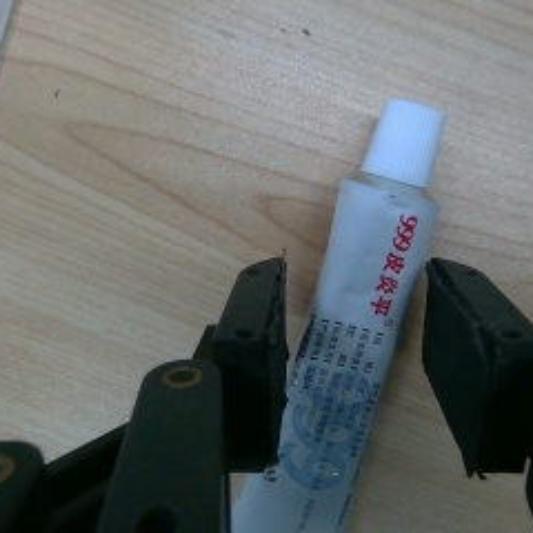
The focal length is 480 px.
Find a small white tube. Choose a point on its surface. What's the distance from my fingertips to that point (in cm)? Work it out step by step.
Where the fingertips would meet: pixel (355, 294), depth ~ 11.2 cm
Small white tube: pixel (296, 496), depth ~ 11.3 cm
Forward = object depth - fingertip depth = 11.3 - 11.2 = 0.1 cm
Right of the fingertips ~ -1.4 cm
Down from the fingertips ~ 4.8 cm
Distance = sqrt(forward**2 + right**2 + down**2) = sqrt(0.1**2 + (-1.4)**2 + 4.8**2) = 5.0 cm
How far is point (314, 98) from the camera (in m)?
0.117
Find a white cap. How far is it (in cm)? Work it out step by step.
Location: (405, 147)
Edges: (394, 178), (415, 103)
Apparent span = sqrt((415 - 394)**2 + (178 - 103)**2) = 78 px
Physical span ~ 1.6 cm
Depth = focal length * physical span / apparent span = 480 * 1.6 / 78 = 9.8 cm
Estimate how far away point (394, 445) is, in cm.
12.8
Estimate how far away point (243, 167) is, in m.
0.119
